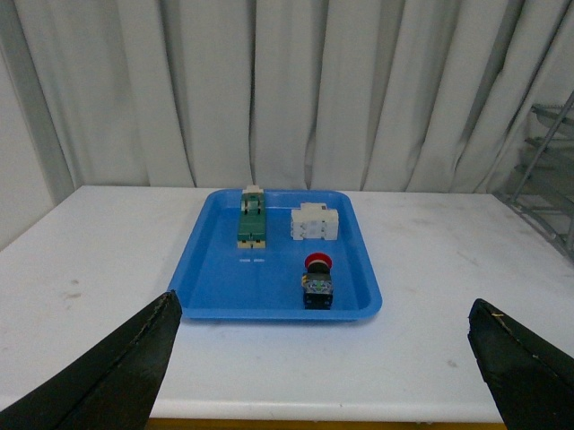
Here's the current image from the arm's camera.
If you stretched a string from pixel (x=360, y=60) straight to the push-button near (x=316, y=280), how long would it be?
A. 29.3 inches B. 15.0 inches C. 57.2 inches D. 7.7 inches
B
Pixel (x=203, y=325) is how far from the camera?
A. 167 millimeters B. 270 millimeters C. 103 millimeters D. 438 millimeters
D
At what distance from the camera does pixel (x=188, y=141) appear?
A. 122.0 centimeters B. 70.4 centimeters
B
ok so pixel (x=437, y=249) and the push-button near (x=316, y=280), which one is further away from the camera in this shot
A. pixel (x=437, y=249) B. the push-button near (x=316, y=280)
A
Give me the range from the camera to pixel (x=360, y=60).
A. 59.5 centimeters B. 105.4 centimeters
A
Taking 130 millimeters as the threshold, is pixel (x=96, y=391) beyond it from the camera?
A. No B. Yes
A
